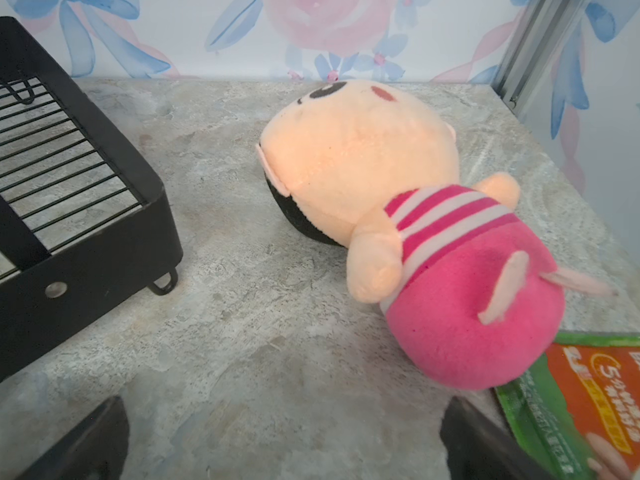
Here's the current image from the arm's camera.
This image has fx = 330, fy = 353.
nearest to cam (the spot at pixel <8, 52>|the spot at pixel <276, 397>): the spot at pixel <276, 397>
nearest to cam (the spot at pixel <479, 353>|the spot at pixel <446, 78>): the spot at pixel <479, 353>
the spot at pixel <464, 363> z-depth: 15.2cm
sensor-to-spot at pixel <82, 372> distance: 16.8cm
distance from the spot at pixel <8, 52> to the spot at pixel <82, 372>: 30.4cm
